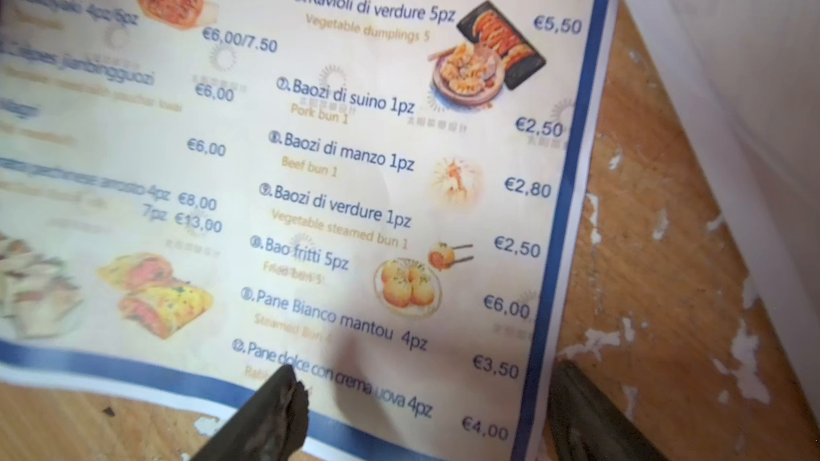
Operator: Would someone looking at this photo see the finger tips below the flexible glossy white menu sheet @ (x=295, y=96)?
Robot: Yes.
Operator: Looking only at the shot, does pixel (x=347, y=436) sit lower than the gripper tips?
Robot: Yes.
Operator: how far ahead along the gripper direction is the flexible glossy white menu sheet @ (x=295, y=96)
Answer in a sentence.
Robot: Counting only the direction the gripper points, the flexible glossy white menu sheet @ (x=295, y=96) is ahead of the jaw tips by 5.2 cm.
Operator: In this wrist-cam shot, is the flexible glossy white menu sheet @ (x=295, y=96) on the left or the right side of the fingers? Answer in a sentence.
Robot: Aligning the TCP with the flexible glossy white menu sheet @ (x=295, y=96) requires a shift to the left.
